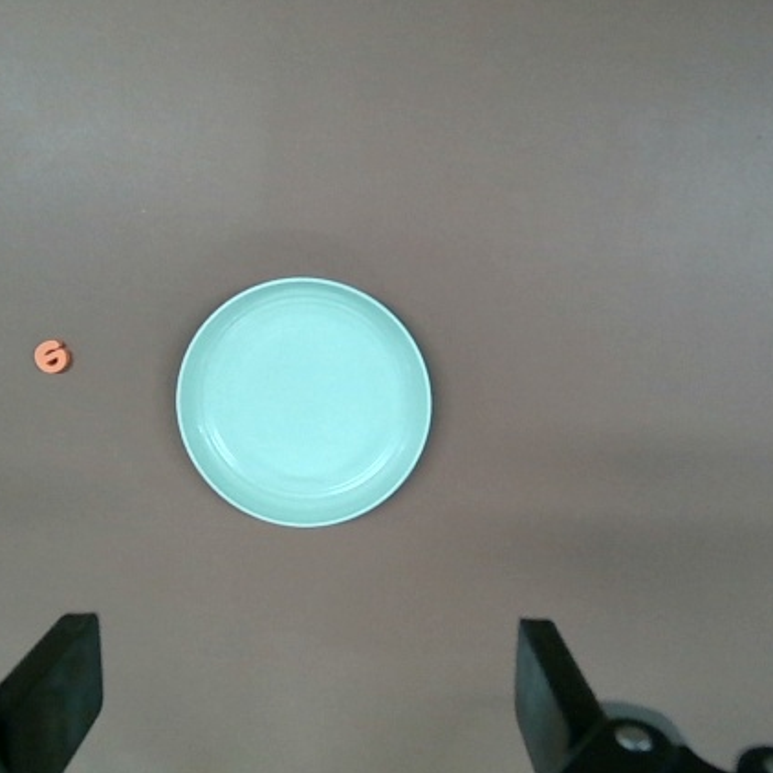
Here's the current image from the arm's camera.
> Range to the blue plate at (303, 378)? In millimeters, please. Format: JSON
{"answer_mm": 570}
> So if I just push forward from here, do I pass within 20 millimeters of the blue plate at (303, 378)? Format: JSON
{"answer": false}
